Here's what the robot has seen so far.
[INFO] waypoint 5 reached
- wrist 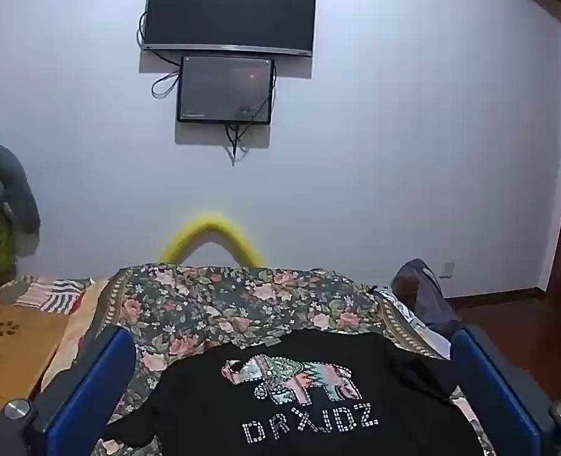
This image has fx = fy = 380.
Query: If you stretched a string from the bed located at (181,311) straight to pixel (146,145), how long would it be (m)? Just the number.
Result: 1.00
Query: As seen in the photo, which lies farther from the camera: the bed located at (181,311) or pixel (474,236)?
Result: pixel (474,236)
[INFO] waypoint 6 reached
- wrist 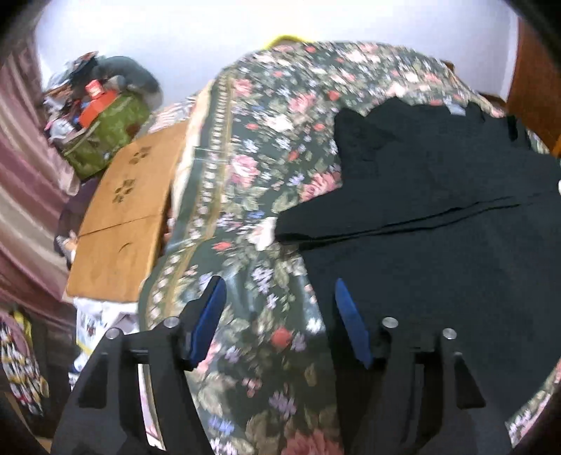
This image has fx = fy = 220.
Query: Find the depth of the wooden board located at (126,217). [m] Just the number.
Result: 0.37
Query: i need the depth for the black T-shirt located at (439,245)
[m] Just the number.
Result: 0.13
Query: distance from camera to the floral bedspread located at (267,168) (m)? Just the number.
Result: 0.35
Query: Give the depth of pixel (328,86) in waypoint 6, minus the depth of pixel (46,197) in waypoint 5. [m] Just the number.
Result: -1.17
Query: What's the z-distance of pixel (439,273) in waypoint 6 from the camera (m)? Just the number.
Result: 0.12
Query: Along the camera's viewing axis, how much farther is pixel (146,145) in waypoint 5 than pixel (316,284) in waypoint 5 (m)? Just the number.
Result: 0.60
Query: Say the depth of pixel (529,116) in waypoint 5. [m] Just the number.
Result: 1.85
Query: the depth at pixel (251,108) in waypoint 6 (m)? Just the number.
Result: 0.42
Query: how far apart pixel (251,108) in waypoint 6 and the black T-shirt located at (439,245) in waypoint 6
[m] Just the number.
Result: 0.43
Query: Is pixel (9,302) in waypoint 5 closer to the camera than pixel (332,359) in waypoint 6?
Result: No
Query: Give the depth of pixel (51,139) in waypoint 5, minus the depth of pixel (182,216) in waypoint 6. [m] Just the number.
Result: 1.21
